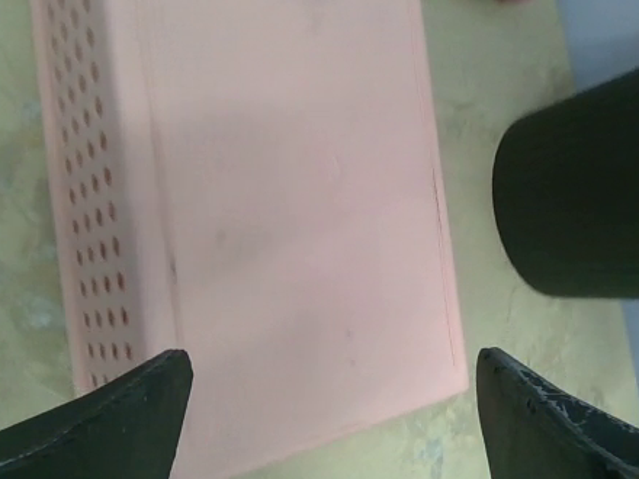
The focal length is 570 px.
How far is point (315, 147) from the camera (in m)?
0.28
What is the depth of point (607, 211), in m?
0.43
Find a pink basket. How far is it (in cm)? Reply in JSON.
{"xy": [247, 180], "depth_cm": 25.1}
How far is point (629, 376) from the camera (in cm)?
65.4
